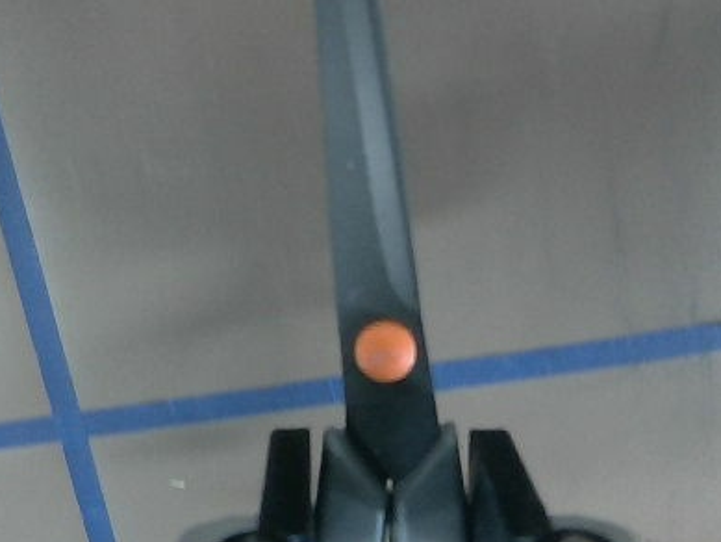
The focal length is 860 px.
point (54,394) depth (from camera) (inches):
11.7
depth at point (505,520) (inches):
5.2
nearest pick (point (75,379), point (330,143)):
point (330,143)
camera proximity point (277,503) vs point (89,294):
point (277,503)
